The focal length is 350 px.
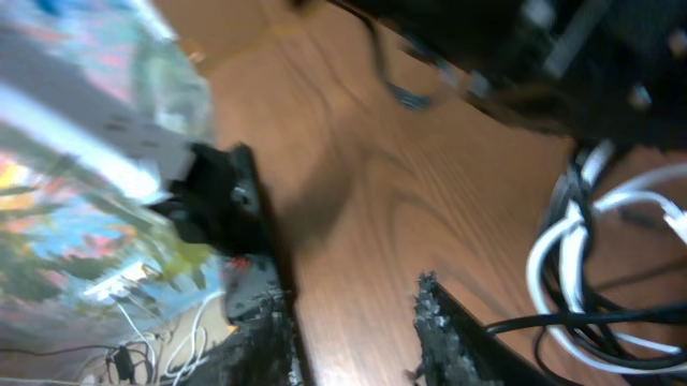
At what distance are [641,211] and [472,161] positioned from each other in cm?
16.5

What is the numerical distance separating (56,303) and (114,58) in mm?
963

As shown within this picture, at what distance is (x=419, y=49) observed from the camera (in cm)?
13.7

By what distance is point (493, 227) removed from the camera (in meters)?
0.364

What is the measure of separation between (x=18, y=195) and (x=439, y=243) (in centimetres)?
108.3

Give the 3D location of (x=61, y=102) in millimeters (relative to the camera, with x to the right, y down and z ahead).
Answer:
(-220, -70, 272)

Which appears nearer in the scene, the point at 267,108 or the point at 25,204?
the point at 267,108

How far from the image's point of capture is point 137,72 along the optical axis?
2.640ft

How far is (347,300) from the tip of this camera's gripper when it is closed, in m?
0.295

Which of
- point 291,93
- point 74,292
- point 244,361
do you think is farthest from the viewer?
point 74,292

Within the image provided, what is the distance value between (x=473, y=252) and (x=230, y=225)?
0.264 meters

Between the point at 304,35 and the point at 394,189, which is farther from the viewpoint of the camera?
the point at 304,35

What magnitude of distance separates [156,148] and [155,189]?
40 millimetres

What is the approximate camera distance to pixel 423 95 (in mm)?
515

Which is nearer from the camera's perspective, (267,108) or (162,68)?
(267,108)

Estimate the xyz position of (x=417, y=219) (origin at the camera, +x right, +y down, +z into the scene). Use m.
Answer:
(0.088, 0.032, 0.403)

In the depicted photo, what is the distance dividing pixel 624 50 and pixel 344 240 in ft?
1.114

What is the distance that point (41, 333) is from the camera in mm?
1277

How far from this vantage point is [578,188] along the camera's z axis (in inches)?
5.60

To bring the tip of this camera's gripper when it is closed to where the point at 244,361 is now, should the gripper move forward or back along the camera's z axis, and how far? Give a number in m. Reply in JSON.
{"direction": "back", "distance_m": 0.028}

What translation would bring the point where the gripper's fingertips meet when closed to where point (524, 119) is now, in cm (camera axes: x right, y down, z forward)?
(7.2, -6.3, 4.0)

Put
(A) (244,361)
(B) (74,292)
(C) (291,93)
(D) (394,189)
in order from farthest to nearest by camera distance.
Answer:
(B) (74,292), (C) (291,93), (D) (394,189), (A) (244,361)

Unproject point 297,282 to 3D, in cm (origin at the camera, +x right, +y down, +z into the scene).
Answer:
(-5.0, 10.8, 41.2)

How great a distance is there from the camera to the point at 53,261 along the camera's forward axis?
1.089 m

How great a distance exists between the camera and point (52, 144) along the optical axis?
267mm

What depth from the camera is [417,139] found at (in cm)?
47.2

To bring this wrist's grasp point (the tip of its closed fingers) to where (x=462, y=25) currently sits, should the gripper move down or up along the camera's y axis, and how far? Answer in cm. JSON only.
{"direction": "up", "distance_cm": 9.3}
